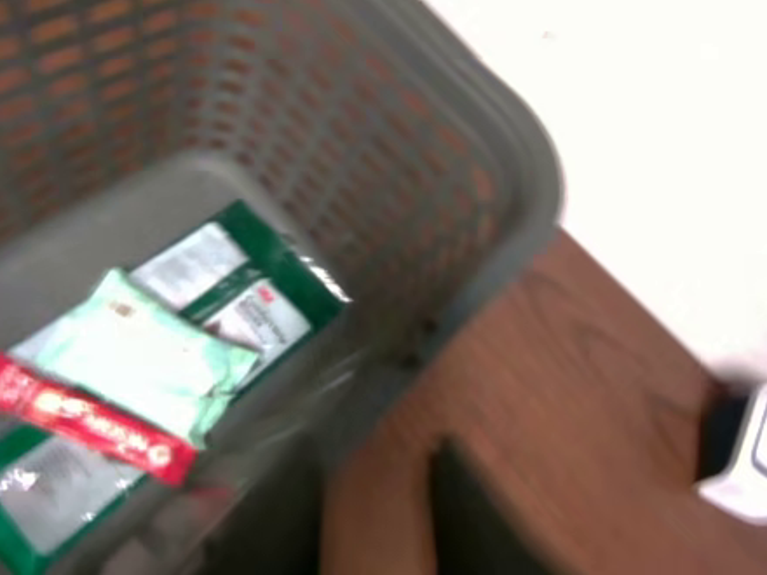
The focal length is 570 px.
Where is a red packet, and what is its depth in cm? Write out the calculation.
Location: (7, 385)
Opposite edges: (73, 439), (93, 398)
Apparent size = √((93 - 73)² + (439 - 398)²) = 46 px
Real size ≈ 3.0 cm
Depth = focal length · real size / apparent size = 570 · 3.0 / 46 = 37.2 cm
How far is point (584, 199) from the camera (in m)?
0.637
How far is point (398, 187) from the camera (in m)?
0.405
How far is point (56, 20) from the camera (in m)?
0.321
